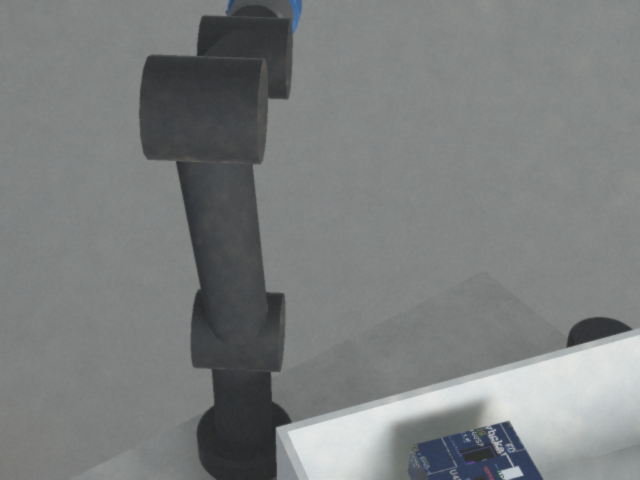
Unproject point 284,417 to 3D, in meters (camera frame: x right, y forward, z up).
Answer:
(-0.036, 1.201, -0.181)

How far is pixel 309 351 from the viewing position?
8.513 feet

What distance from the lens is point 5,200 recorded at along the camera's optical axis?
3012mm

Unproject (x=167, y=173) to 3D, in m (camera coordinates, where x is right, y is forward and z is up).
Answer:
(-0.403, 3.105, 0.176)

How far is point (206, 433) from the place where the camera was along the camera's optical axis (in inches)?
46.59

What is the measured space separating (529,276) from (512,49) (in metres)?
1.063

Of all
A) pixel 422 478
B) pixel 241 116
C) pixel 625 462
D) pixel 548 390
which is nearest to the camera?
pixel 241 116

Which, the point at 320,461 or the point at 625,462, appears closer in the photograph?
the point at 320,461

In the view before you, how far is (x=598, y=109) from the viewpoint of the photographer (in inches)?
132.02

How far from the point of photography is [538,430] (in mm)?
1139

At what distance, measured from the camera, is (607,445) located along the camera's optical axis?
119.8cm

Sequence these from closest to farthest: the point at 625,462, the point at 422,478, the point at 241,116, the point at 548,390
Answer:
the point at 241,116 < the point at 422,478 < the point at 548,390 < the point at 625,462

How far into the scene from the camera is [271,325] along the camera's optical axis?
1.065 m

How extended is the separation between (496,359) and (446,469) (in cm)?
33.8

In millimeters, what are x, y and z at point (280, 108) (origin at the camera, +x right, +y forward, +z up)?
(-113, 3350, 375)

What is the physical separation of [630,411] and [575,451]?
68 mm

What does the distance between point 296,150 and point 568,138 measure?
0.751 meters

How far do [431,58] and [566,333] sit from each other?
3.991 feet

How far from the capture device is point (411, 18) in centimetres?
375.8

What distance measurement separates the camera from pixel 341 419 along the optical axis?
102.4cm

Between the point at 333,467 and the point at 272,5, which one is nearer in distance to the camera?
the point at 333,467

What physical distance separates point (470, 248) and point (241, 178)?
2048mm

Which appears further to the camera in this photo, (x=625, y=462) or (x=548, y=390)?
(x=625, y=462)
